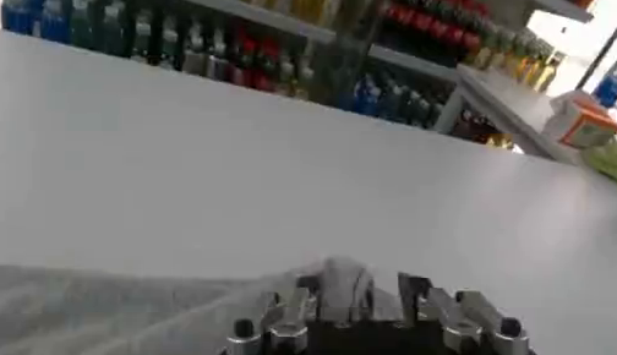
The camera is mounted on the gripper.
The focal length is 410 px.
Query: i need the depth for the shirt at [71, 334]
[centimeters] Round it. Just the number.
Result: 22
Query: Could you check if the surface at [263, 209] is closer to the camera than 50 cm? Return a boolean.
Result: True
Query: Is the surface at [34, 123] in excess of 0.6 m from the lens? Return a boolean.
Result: False
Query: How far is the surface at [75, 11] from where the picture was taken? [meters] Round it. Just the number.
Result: 1.11
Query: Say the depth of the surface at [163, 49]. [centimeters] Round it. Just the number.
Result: 121
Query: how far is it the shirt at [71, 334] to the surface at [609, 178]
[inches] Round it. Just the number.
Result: 40
